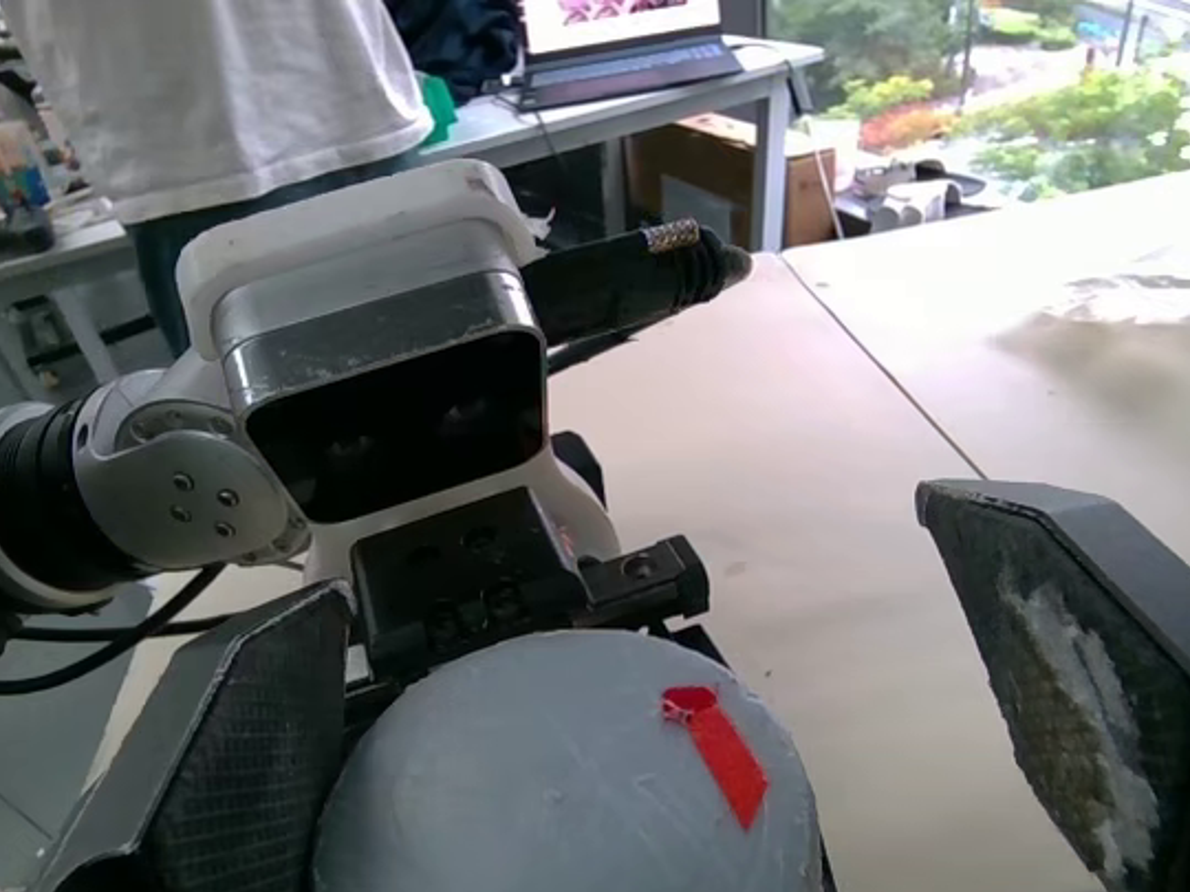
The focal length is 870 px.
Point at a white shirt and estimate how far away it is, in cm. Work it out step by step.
Position in the image: (195, 104)
Edges: (56, 111), (426, 111)
Apparent size = 426 - 56 = 370 px
Physical size ~ 38.8 cm
Depth = focal length * physical size / apparent size = 870 * 38.8 / 370 = 91.2 cm
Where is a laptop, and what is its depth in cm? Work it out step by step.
Position in the image: (644, 38)
Edges: (525, 55), (732, 55)
Apparent size = 732 - 525 = 207 px
Physical size ~ 30.7 cm
Depth = focal length * physical size / apparent size = 870 * 30.7 / 207 = 129.0 cm
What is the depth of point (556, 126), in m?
1.137
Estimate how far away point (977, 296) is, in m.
0.534
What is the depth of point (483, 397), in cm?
12.2
